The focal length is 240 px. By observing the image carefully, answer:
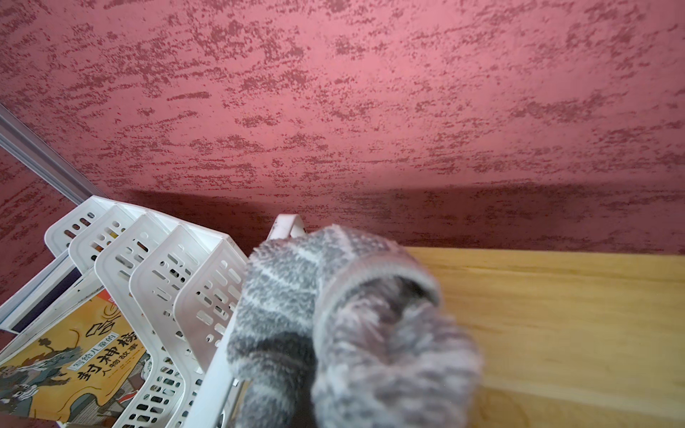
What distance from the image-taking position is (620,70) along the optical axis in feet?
0.626

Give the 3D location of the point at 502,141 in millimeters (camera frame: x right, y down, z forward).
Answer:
(171, -66, 249)

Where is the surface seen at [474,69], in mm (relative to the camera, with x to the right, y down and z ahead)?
(119, -114, 210)

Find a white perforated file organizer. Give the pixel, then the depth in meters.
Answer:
[166,278], 0.294 meters

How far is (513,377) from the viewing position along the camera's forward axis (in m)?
0.091

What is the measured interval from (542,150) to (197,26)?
36.4cm

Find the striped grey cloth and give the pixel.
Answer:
(351, 314)

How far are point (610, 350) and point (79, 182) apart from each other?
70.4 cm

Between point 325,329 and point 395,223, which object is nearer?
point 325,329

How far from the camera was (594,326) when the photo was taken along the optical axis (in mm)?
96

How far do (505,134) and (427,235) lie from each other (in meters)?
0.174

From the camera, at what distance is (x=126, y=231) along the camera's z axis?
320 millimetres

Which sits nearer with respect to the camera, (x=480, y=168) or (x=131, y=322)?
(x=480, y=168)

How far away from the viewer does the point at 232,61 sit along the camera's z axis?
0.247 m

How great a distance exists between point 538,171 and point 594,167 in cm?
4.8

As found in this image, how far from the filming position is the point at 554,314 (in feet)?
0.333

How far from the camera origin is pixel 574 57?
19.1 centimetres

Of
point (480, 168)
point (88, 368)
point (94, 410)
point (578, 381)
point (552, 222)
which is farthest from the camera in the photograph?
point (94, 410)

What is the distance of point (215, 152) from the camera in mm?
346
